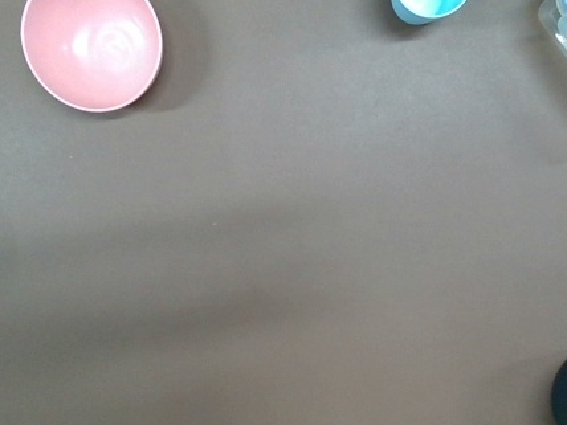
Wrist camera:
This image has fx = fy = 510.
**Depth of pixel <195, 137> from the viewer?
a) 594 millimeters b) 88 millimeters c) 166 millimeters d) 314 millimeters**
a)

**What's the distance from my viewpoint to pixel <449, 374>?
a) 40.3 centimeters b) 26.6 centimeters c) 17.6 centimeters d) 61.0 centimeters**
d)

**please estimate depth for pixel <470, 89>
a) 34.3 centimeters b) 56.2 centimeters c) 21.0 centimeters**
b)

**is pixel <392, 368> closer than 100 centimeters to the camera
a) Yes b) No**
a)

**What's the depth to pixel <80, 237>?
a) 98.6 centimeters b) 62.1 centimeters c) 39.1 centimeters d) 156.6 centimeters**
b)

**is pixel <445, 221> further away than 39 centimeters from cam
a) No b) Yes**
b)

